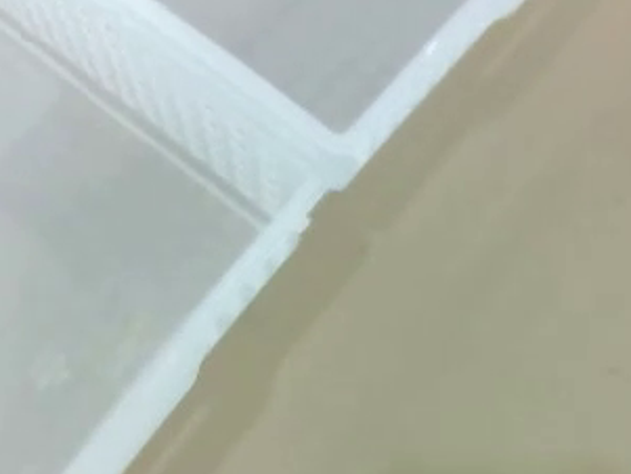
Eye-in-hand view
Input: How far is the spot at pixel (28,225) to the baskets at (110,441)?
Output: That's roughly 12.5 cm.
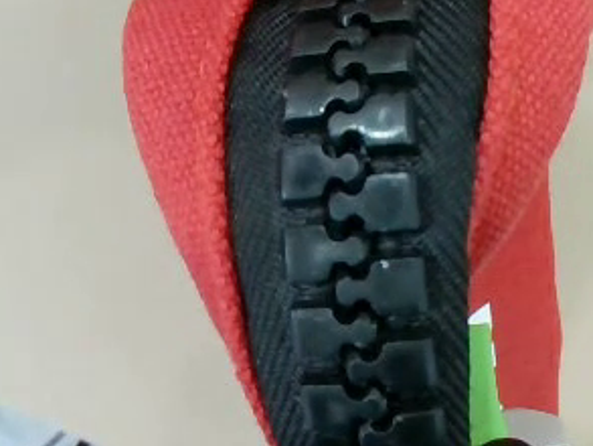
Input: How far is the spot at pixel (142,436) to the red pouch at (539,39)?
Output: That's roughly 45.5 cm.
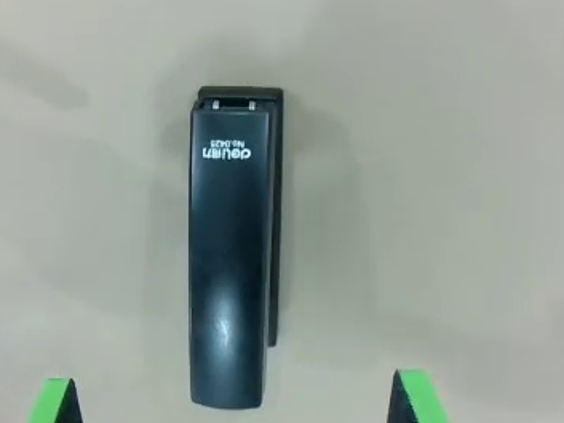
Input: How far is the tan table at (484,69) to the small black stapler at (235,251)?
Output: That's roughly 11.8 cm.
